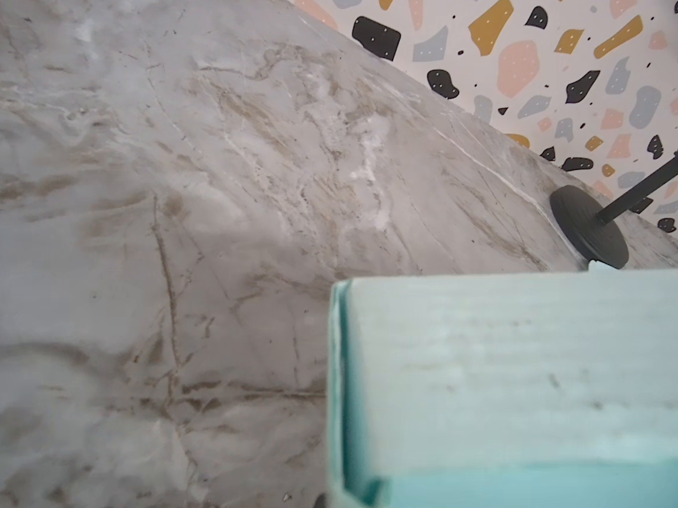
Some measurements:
Q: Give me the depth of the spot at (x=271, y=223).
A: 25 centimetres.
Q: Give me the depth of the spot at (x=1, y=264).
A: 16 centimetres.
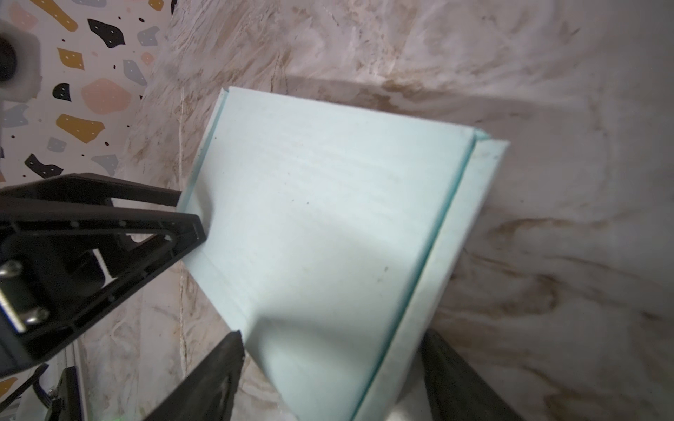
Q: Give me the depth of the spot at (x=463, y=169).
A: 7 centimetres.
Q: Give me the depth of the spot at (x=503, y=396).
A: 8 centimetres.
